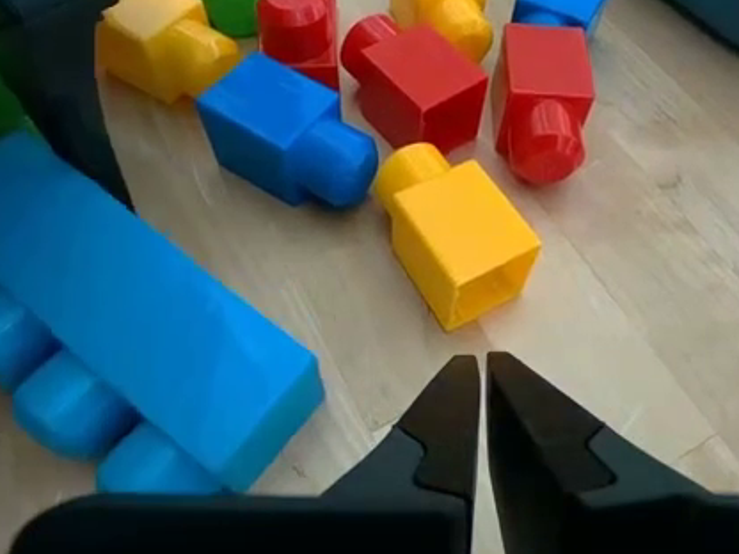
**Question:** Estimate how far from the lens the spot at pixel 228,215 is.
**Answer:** Roughly 21.2 cm.

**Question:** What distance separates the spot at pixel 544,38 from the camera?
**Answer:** Roughly 21.0 cm.

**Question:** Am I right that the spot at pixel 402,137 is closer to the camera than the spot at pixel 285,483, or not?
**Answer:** No.

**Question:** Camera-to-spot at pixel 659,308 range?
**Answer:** Roughly 18.9 cm.

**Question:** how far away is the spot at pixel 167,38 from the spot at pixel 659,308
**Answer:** Roughly 20.1 cm.

